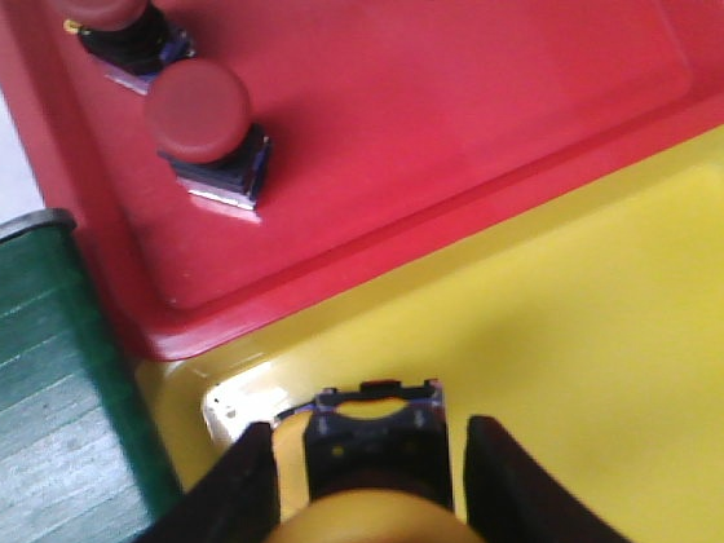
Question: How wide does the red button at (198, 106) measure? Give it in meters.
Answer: Probably around 0.04 meters.

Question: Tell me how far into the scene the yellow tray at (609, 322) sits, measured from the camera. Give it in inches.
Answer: The camera is 12 inches from the yellow tray at (609, 322).

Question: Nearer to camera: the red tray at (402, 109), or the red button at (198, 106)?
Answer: It's the red button.

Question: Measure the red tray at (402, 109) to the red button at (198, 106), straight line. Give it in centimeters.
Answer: The distance is about 12 centimeters.

